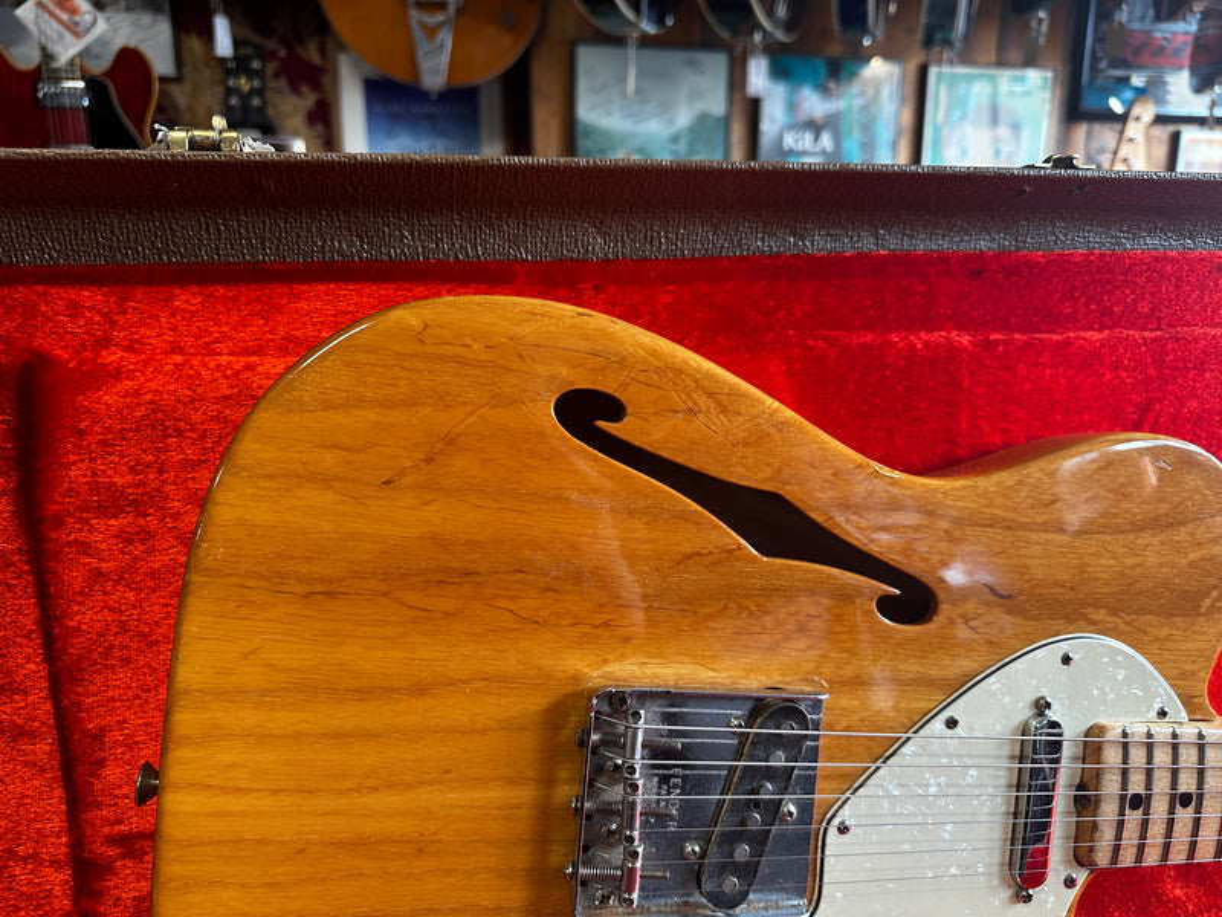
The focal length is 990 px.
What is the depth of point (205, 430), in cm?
40.1
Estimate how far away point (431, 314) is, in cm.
33.5
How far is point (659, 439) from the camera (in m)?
0.35
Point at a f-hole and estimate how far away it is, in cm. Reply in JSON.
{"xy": [744, 508], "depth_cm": 36.6}
